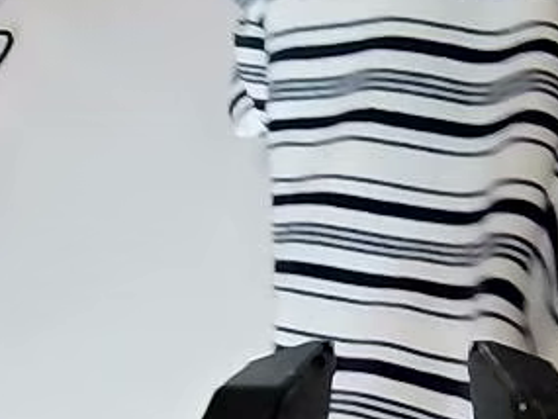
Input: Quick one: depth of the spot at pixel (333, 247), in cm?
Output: The camera is 15.2 cm from the spot at pixel (333, 247).
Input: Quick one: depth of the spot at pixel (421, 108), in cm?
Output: The camera is 15.2 cm from the spot at pixel (421, 108).
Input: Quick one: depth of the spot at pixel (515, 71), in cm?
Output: The camera is 14.9 cm from the spot at pixel (515, 71).
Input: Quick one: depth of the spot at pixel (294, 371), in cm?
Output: The camera is 7.9 cm from the spot at pixel (294, 371).
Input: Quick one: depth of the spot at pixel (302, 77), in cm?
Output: The camera is 16.9 cm from the spot at pixel (302, 77).
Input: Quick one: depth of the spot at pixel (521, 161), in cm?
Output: The camera is 14.1 cm from the spot at pixel (521, 161).
